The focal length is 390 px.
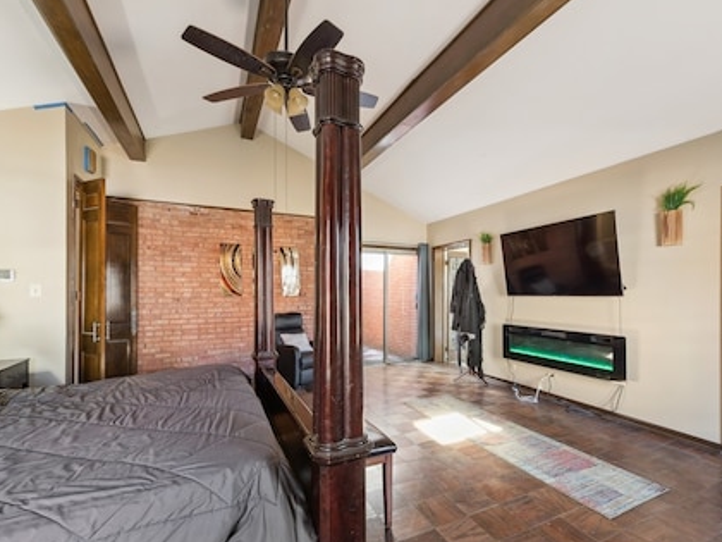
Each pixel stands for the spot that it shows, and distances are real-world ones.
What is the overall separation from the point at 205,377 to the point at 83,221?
2463 millimetres

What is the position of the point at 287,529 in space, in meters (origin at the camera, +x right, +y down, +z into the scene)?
(-0.24, 0.89, 1.28)

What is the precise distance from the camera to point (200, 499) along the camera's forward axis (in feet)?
4.00

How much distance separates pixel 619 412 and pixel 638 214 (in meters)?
1.87

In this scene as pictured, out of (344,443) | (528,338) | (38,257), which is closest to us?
(344,443)

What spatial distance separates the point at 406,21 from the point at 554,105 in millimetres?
1372

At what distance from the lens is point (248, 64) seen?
238cm

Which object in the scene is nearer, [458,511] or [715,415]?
[458,511]

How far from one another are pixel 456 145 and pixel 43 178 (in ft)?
13.0

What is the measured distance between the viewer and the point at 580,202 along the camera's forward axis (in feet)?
13.3

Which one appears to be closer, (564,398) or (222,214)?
(564,398)

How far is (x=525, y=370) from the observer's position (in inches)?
185

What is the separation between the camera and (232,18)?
3.10 metres

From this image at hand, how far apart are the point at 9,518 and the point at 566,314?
14.8 ft

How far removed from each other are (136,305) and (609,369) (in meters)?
5.32

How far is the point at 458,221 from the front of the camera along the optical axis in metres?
6.04

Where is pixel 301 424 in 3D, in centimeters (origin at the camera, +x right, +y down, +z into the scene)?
(-25, 68, 169)

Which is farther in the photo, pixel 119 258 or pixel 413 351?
pixel 413 351

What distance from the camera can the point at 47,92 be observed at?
3500mm

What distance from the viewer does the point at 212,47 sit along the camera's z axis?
2.25 metres

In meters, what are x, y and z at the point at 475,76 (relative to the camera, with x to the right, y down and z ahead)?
(0.86, -1.42, 2.98)

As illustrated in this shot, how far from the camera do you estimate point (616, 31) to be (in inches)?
97.2

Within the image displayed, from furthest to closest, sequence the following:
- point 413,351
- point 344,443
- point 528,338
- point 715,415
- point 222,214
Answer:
point 413,351 → point 222,214 → point 528,338 → point 715,415 → point 344,443
